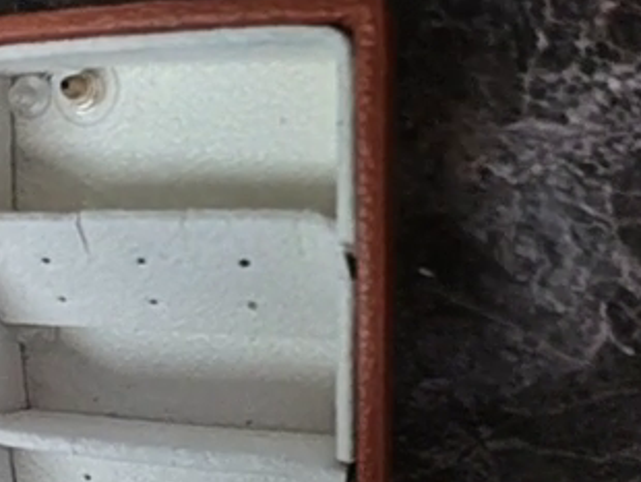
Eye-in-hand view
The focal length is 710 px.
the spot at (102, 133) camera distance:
90 millimeters
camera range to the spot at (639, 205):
89 millimeters
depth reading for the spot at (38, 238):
84 millimeters
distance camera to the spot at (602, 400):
94 millimeters
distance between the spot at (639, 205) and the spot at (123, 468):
80 millimeters
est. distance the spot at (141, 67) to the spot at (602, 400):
78 millimeters
